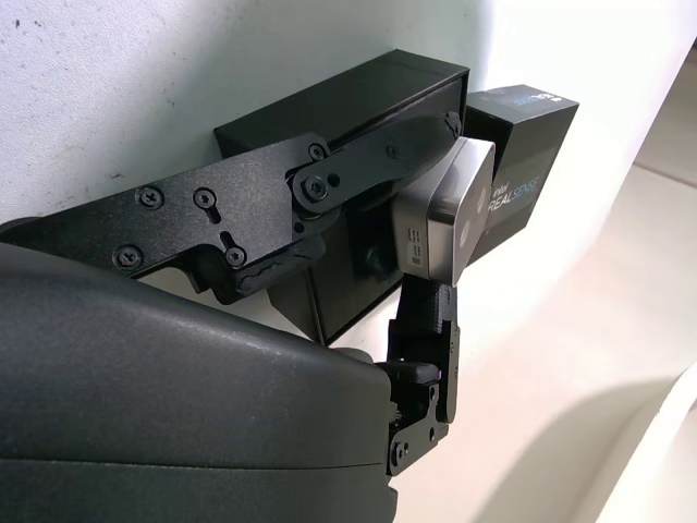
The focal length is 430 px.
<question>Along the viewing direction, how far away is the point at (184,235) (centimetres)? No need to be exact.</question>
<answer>The depth is 8 centimetres.</answer>
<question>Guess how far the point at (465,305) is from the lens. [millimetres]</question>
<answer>Roughly 463 millimetres.</answer>
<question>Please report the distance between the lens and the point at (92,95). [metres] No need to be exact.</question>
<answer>I'd estimate 0.11 metres.</answer>
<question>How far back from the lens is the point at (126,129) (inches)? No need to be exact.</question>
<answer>Roughly 5 inches.</answer>
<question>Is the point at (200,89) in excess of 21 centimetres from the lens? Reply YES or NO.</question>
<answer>NO</answer>
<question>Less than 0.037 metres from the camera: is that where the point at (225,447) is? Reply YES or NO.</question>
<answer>NO</answer>
